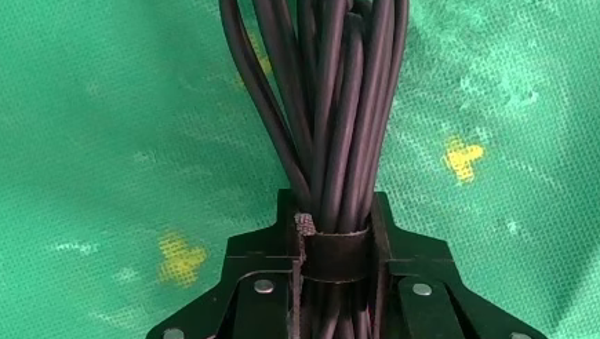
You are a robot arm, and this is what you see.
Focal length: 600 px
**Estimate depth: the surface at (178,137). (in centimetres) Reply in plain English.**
Measured from the camera, the surface at (178,137) is 15.4 centimetres away.

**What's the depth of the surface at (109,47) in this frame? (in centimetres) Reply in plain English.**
The range from the camera to the surface at (109,47) is 14.9 centimetres.

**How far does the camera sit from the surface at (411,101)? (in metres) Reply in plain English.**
In camera coordinates, the surface at (411,101) has a depth of 0.147 metres.

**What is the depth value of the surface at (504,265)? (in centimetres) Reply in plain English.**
Measured from the camera, the surface at (504,265) is 15.7 centimetres away.

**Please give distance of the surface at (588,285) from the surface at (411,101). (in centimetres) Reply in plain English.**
A straight line from the surface at (588,285) to the surface at (411,101) would be 6.9 centimetres long.

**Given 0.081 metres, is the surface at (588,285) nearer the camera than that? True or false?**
false

